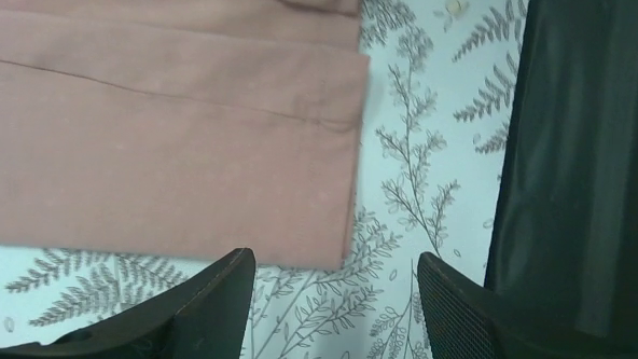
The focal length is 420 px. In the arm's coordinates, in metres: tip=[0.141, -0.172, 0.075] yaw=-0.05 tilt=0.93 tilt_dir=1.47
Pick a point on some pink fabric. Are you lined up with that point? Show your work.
Pink fabric: at (183, 83)
Spot straight below the gripper: (325, 251)
Error right in the picture ≈ -0.069 m
Error up in the picture ≈ 0.081 m
Picture right, in the arm's axes = (cos(yaw), sin(yaw)) = (cos(-0.05), sin(-0.05)) = (0.999, -0.050)
Picture up, in the arm's axes = (-sin(yaw), cos(yaw)) = (0.050, 0.999)
Move = error right · picture right + error up · picture up = -0.069 · (0.999, -0.050) + 0.081 · (0.050, 0.999) = (-0.065, 0.084) m
Goal = tip + move = (0.141, -0.172) + (-0.065, 0.084) = (0.076, -0.088) m
Length of the move = √((-0.065)² + 0.084²) = 0.106 m
Lined up (within 0.02 m)? 0.106 ≥ 0.02, so no
